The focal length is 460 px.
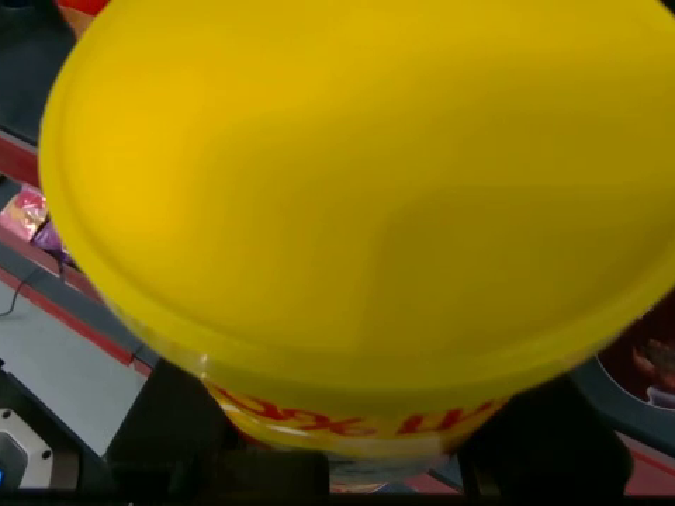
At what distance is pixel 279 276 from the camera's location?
0.161 ft

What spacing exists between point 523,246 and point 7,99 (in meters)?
0.55

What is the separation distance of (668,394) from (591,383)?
3.5 centimetres

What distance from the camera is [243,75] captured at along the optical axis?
2.40 inches

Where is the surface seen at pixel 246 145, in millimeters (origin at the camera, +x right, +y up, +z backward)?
(-11, 13, -57)

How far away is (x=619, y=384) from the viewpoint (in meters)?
0.26

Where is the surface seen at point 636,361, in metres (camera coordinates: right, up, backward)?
(0.149, -0.055, -0.245)

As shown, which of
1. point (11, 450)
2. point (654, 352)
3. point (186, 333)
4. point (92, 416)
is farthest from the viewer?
point (92, 416)

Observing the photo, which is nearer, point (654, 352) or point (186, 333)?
point (186, 333)

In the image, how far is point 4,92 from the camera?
0.45 meters

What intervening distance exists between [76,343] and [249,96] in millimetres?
1431

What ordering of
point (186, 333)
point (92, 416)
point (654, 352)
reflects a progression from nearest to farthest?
point (186, 333)
point (654, 352)
point (92, 416)

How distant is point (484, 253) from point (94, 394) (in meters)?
1.37

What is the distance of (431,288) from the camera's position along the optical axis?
0.05m

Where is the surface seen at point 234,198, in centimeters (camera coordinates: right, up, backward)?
(-1.2, 0.6, -5.3)

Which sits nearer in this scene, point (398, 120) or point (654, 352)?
point (398, 120)

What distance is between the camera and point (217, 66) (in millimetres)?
61

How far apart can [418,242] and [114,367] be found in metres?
1.36

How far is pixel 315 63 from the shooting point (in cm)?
6.2

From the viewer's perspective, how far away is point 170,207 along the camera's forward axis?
0.05m

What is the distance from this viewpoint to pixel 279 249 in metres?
0.05

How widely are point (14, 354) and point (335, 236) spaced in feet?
5.13

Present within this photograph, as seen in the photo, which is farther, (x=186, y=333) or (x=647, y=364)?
(x=647, y=364)
